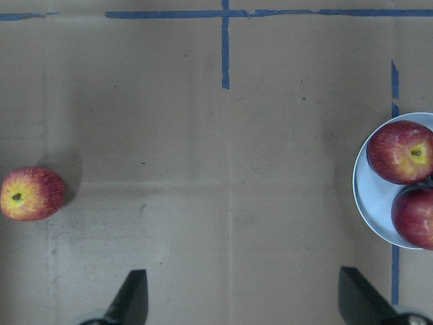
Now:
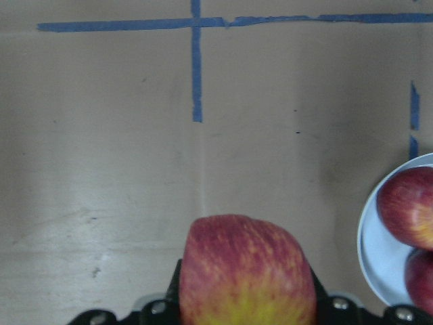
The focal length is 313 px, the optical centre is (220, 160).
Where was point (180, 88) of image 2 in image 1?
[213, 62]
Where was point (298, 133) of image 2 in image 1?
[304, 99]
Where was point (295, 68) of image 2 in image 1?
[302, 48]
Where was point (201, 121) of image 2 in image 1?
[228, 88]
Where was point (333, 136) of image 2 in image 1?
[331, 101]
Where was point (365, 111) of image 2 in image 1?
[356, 82]
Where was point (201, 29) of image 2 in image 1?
[229, 18]
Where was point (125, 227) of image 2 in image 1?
[167, 171]
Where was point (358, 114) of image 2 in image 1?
[351, 84]
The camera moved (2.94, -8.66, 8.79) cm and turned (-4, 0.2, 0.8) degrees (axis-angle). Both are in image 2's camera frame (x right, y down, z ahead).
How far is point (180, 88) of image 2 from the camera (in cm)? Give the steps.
Same point in image 1: (213, 62)
Lens distortion: small
Without the rotation = (213, 62) rotated by (4, -0.2, -0.8) degrees = (210, 38)
Parallax in y = 38 - 88 = -50 px
Pixels from centre = 38 - 160 = -122 px
Depth = (focal length · move down - pixels from centre · move ahead) / parallax = (313 · (-8.66) - (-122) · 8.79) / (-50) = (-2710.58 - (-1072.38)) / (-50) = -1638.2 / (-50) = 32.8 cm
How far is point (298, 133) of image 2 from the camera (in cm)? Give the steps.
Same point in image 1: (304, 99)
Lens distortion: small
Without the rotation = (304, 99) rotated by (4, -0.2, -0.8) degrees = (303, 75)
Parallax in y = 75 - 133 = -58 px
Pixels from centre = 75 - 160 = -85 px
Depth = (focal length · move down - pixels from centre · move ahead) / parallax = (313 · (-8.66) - (-85) · 8.79) / (-58) = (-2710.58 - (-747.15)) / (-58) = -1963.43 / (-58) = 33.9 cm
